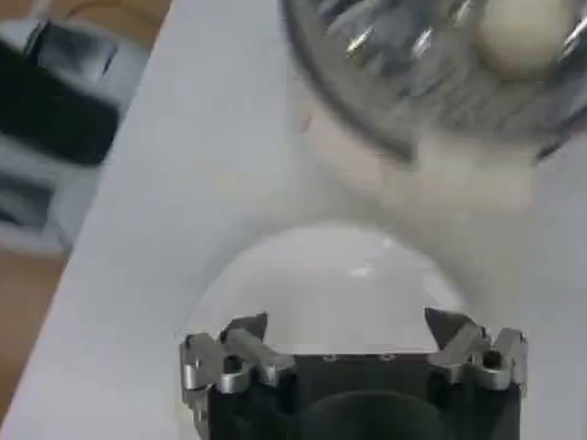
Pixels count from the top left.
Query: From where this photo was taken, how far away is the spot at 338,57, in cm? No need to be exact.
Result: Close to 29 centimetres.
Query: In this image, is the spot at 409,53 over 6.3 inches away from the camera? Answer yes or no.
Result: Yes.
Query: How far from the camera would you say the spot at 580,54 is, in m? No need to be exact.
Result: Maybe 0.31 metres.
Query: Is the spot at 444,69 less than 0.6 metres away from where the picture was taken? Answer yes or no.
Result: Yes.
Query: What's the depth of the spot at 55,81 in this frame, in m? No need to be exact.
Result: The spot at 55,81 sits about 0.85 metres away.
